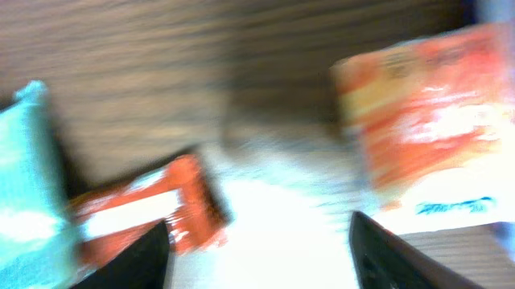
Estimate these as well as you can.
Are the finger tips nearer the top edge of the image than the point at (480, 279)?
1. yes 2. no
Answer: 1
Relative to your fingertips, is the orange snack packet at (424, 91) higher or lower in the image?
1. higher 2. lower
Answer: 1
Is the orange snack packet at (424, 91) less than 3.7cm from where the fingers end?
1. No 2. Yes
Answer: 1
